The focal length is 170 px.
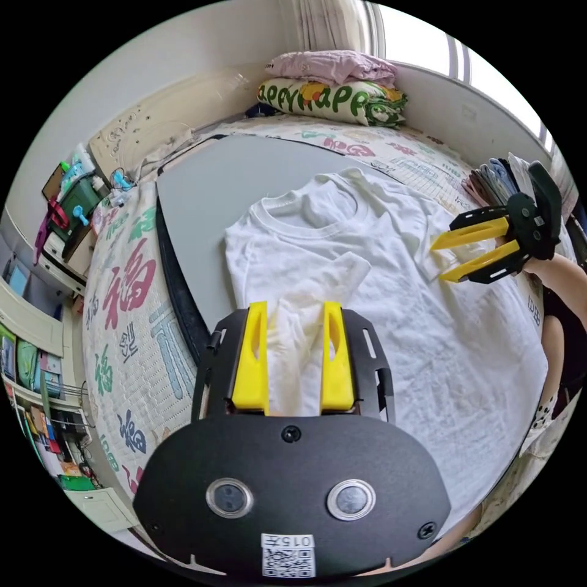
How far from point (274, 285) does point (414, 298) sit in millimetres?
175

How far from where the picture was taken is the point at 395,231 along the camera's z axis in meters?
0.225

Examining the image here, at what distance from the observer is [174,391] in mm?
175

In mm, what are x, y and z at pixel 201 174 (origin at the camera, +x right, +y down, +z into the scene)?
(-285, -383, 396)

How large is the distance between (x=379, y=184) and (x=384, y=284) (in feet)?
0.735

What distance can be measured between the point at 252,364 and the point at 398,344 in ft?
0.532

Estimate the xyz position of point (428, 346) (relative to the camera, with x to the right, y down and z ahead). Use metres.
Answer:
(0.155, 0.053, 0.158)

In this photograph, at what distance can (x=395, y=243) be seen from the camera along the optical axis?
216 millimetres

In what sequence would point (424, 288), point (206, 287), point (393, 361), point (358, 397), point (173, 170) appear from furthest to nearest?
point (173, 170) > point (206, 287) > point (424, 288) > point (393, 361) > point (358, 397)

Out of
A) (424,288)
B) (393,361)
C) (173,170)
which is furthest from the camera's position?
(173,170)

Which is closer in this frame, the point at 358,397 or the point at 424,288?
the point at 358,397

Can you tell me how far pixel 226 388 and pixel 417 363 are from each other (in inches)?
7.46

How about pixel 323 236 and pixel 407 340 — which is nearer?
pixel 407 340

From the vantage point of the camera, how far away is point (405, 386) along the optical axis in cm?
14.6

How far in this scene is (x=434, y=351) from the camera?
0.154 metres

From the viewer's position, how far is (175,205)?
33.8 centimetres

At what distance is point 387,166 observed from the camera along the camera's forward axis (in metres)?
0.338

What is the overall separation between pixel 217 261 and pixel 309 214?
158mm

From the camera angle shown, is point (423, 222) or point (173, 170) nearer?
point (423, 222)

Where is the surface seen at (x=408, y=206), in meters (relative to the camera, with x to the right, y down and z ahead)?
(0.209, -0.170, 0.246)

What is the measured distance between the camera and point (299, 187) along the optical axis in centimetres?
29.0

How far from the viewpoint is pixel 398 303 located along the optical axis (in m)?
0.182

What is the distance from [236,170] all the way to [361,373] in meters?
0.505
